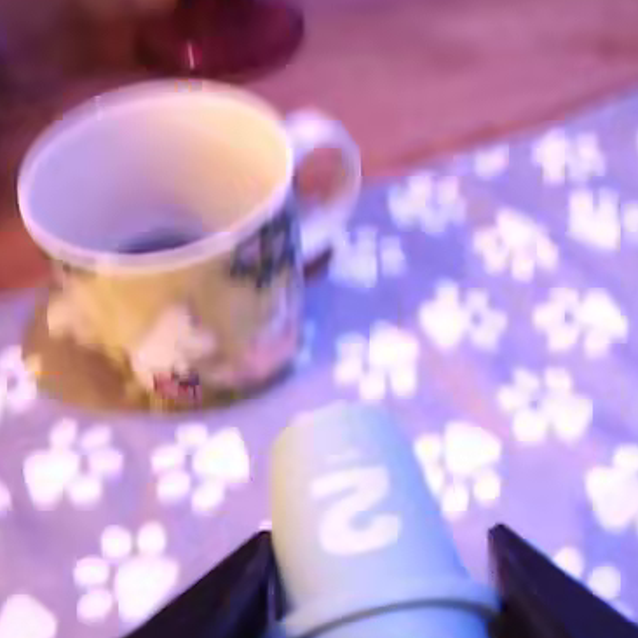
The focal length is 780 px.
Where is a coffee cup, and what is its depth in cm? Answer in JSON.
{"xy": [164, 213], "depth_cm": 28.8}
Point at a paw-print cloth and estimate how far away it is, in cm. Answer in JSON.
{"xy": [623, 318], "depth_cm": 28.6}
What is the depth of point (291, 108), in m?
0.39
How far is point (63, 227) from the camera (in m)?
0.25
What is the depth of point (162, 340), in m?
0.24
